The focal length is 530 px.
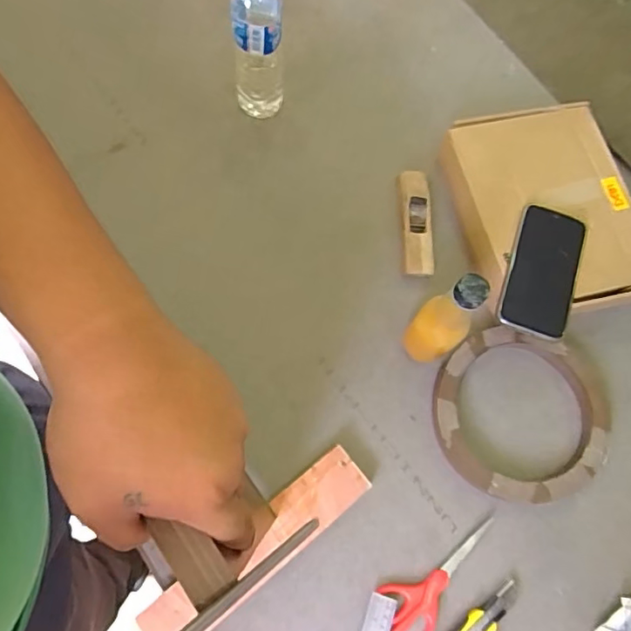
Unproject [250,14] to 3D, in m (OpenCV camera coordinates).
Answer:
(-0.075, -0.348, 0.611)

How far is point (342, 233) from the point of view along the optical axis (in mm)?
680

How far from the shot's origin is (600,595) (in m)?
0.574

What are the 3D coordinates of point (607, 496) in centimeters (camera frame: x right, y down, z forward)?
(33.4, 20.7, 60.5)

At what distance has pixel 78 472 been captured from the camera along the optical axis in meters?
0.224

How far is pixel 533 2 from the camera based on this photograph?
83.0 centimetres

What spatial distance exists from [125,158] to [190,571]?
58.3 cm

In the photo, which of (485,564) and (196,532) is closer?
(196,532)

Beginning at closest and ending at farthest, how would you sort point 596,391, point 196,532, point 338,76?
point 196,532, point 596,391, point 338,76

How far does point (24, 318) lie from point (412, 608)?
0.507 metres

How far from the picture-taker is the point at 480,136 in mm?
669

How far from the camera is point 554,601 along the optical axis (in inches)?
22.59

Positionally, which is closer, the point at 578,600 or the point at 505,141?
the point at 578,600

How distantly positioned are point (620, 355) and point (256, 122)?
22.30 inches

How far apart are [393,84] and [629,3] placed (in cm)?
42.9

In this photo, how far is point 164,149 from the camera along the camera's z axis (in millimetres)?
700

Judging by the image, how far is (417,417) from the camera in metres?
0.618

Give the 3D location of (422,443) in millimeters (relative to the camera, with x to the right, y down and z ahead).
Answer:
(124, 148, 612)

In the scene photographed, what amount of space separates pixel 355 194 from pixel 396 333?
0.194 meters

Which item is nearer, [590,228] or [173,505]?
[173,505]

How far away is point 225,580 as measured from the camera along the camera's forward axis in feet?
0.800

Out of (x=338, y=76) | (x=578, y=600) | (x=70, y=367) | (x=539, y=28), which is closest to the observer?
(x=70, y=367)

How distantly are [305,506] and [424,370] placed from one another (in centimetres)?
20.6
